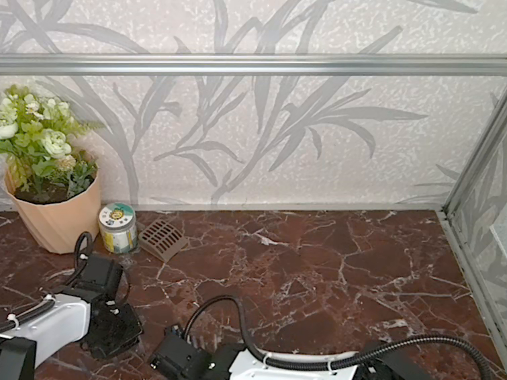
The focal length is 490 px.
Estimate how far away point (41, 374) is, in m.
0.95
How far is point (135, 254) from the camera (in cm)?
114.2
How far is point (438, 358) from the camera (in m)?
0.98
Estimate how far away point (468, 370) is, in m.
0.95
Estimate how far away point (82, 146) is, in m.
1.13
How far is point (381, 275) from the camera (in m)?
1.10
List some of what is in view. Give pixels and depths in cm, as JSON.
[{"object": "small tin can", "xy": [117, 220], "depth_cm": 109.8}, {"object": "brown drain grate", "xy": [160, 235], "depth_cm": 114.7}, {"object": "green plant white flowers", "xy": [45, 164], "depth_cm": 100.2}]
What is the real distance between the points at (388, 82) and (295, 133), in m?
0.21
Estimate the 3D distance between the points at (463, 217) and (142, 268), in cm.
81.5
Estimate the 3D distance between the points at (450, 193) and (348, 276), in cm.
38.5
